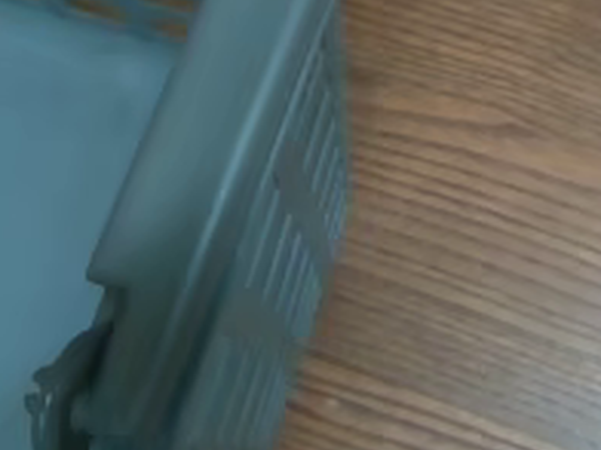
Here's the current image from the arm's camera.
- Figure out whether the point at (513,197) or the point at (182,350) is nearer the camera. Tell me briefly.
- The point at (182,350) is closest.
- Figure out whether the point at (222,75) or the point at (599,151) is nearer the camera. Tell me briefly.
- The point at (222,75) is closest.
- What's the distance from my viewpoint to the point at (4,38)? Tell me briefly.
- Roughly 0.442 meters from the viewpoint.
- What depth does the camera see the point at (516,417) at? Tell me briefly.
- About 0.387 meters.
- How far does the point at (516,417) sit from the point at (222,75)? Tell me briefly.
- My estimate is 0.259 meters.
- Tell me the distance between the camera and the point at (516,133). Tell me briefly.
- The point at (516,133) sits about 0.416 meters away.
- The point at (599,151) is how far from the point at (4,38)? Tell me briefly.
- Roughly 0.249 meters in a straight line.
